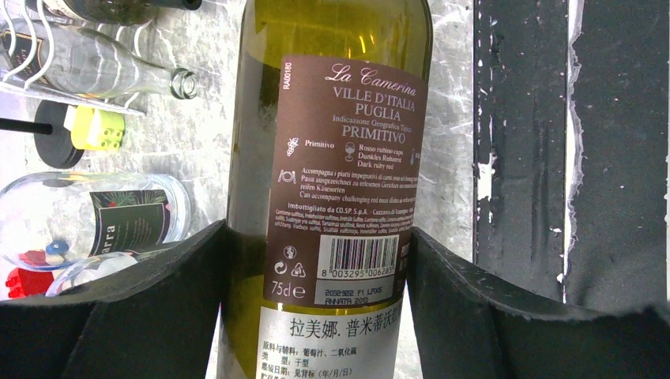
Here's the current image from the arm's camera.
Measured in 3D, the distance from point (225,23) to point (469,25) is 26.3 centimetres.
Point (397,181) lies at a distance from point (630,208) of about 21.7 centimetres.
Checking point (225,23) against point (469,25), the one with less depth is point (469,25).
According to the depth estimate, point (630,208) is 23.2 centimetres from the camera.
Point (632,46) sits 23.0 centimetres from the camera.
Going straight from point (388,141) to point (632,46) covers 23.3 centimetres.
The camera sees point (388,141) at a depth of 11.4 centimetres.
